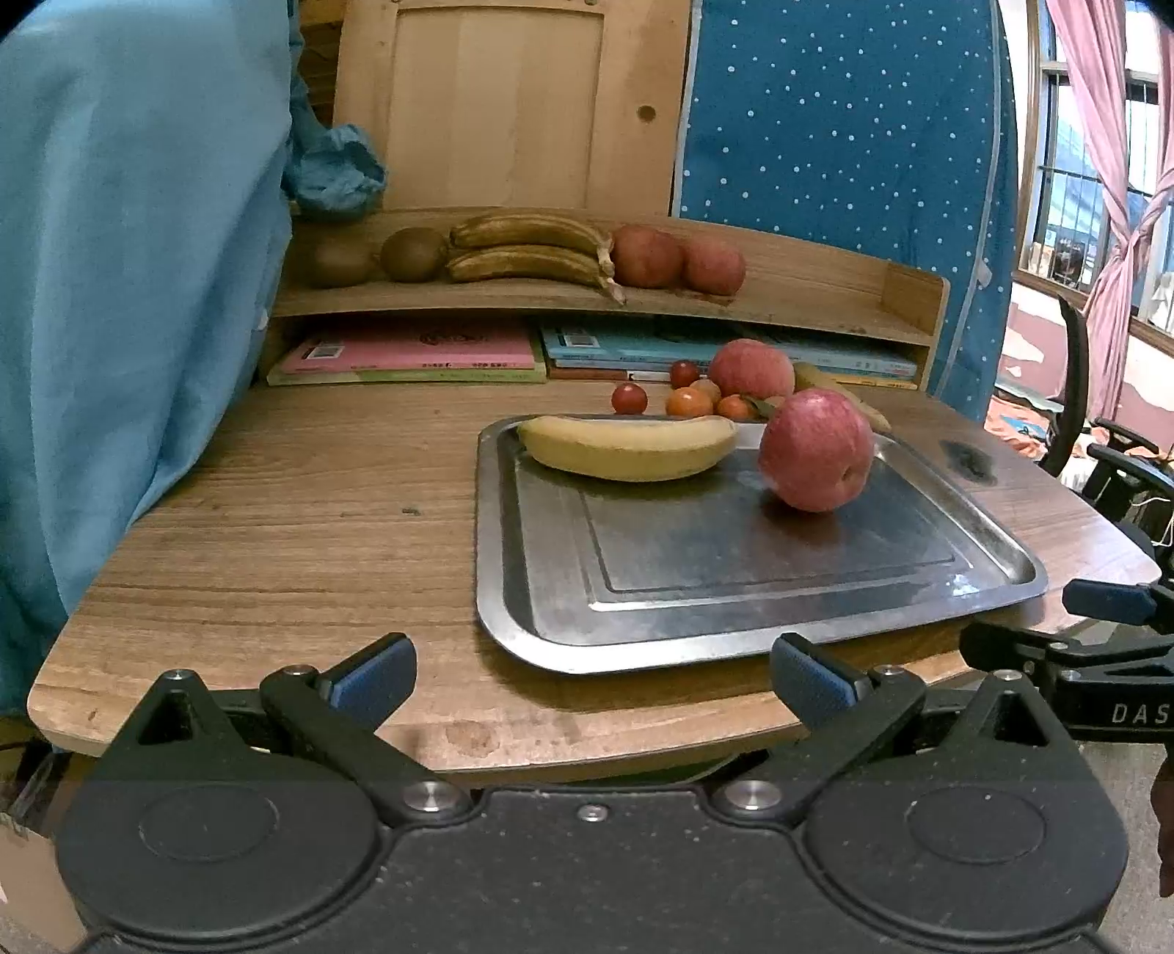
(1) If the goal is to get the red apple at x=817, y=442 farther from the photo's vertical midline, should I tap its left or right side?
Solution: Left
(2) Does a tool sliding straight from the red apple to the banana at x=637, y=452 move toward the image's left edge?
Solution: Yes
